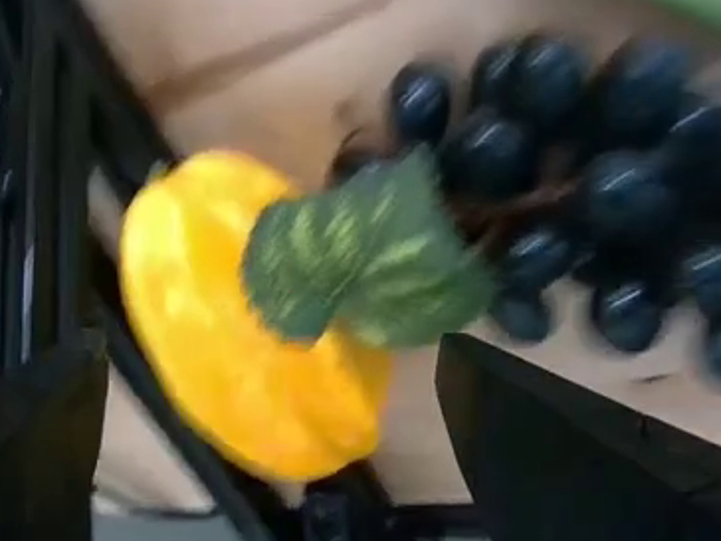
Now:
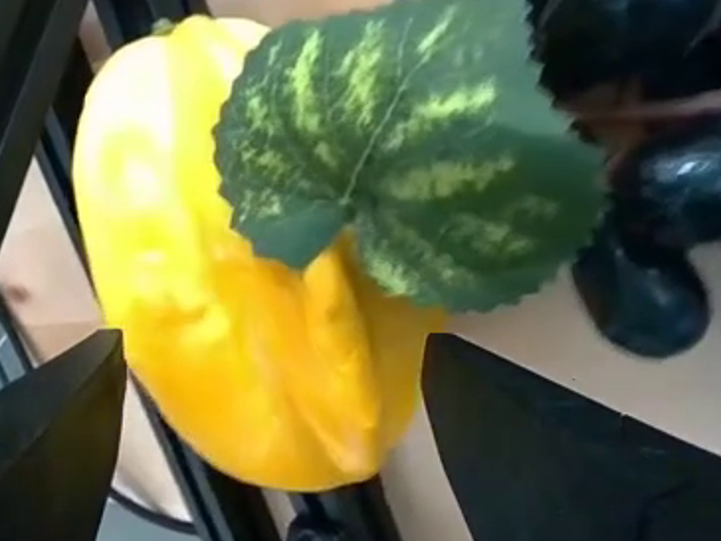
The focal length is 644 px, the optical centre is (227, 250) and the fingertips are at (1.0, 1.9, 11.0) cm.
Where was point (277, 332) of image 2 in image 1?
[301, 381]
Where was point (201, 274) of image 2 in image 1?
[233, 352]
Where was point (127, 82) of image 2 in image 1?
[150, 226]
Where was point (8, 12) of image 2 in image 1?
[42, 187]
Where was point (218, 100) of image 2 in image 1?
[235, 244]
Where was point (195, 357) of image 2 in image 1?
[240, 404]
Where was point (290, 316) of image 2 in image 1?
[309, 370]
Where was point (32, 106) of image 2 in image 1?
[74, 246]
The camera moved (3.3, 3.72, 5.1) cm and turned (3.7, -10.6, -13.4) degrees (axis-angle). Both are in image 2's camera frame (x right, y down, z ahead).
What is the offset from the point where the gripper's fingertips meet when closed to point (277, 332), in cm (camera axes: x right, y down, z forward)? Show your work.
In image 1: (301, 381)
Lens distortion: small
Corrected for the turn = (301, 381) rotated by (-3.7, 10.6, 13.4) degrees = (387, 459)
Shift in y = 459 - 332 = 127 px
Pixels from centre = 459 - 250 = 209 px
Depth = (focal length × move down - pixels from centre × move ahead) / shift = (644 × 3.72 - 209 × 5.1) / 127 = (2395.68 - 1065.9) / 127 = 1329.78 / 127 = 10.5 cm
Right of the camera = (x - centre x) × depth / focal length = (277 - 227) × 10.5 / 644 = 0.8 cm
Down from the camera = (y - centre y) × depth / focal length = (332 - 250) × 10.5 / 644 = 1.3 cm
From the fingertips = (right, down, depth) - fingertips = (0.8, 1.3, 10.5) - (1.0, 1.9, 11.0) = (-0.2, -0.6, -0.5) cm
Between the fingers? yes
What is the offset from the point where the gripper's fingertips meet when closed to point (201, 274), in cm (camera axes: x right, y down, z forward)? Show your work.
In image 1: (233, 352)
Lens distortion: small
Corrected for the turn = (233, 352) rotated by (-3.7, 10.6, 13.4) degrees = (324, 410)
Shift in y = 410 - 274 = 136 px
Pixels from centre = 410 - 250 = 160 px
Depth = (focal length × move down - pixels from centre × move ahead) / shift = (644 × 3.72 - 160 × 5.1) / 136 = (2395.68 - 816) / 136 = 1579.68 / 136 = 11.6 cm
Right of the camera = (x - centre x) × depth / focal length = (201 - 227) × 11.6 / 644 = -0.5 cm
Down from the camera = (y - centre y) × depth / focal length = (274 - 250) × 11.6 / 644 = 0.4 cm
From the fingertips = (right, down, depth) - fingertips = (-0.5, 0.4, 11.6) - (1.0, 1.9, 11.0) = (-1.5, -1.5, 0.6) cm
Between the fingers? maybe
